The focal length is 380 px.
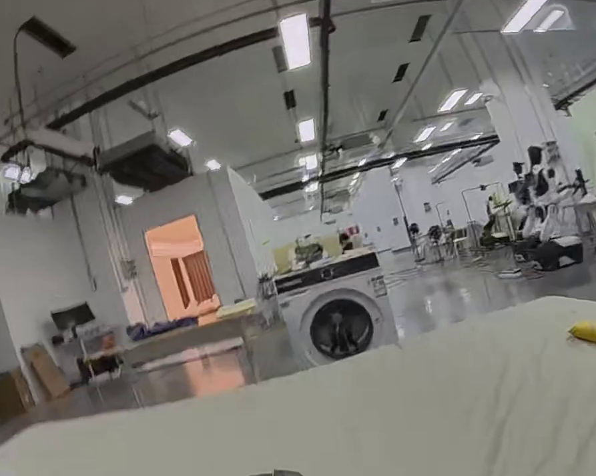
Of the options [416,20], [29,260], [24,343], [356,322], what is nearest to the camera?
[356,322]

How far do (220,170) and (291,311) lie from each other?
5.665 meters

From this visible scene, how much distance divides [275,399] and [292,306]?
1141 mm

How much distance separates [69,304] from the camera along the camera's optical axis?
5785 millimetres

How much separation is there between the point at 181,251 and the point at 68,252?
88.18 inches

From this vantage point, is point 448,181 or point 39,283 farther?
point 448,181

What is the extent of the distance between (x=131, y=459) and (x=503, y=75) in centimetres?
793.7

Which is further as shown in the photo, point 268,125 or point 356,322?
point 268,125

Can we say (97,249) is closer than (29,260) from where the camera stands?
No

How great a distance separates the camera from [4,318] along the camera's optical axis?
14.211ft

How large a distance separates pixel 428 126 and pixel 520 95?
8.637ft

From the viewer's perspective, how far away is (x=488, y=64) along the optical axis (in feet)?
20.704

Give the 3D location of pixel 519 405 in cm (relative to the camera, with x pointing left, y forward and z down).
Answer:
(-37.3, 51.6, 25.8)

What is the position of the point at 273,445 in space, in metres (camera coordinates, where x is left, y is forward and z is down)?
(0.043, 0.632, 0.384)

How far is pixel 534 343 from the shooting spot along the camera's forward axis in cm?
74.9

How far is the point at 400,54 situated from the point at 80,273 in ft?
28.194

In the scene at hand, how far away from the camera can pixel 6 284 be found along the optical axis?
4.571m

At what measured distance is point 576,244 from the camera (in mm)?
3969

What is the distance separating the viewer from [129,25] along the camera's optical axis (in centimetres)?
519.6

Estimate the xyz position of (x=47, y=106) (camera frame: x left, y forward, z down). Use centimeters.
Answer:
(452.3, 587.3, -267.2)

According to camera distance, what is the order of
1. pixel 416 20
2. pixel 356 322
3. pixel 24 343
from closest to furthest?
pixel 356 322 < pixel 24 343 < pixel 416 20

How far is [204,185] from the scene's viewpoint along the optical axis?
23.525 feet

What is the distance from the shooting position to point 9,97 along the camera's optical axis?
5278 millimetres
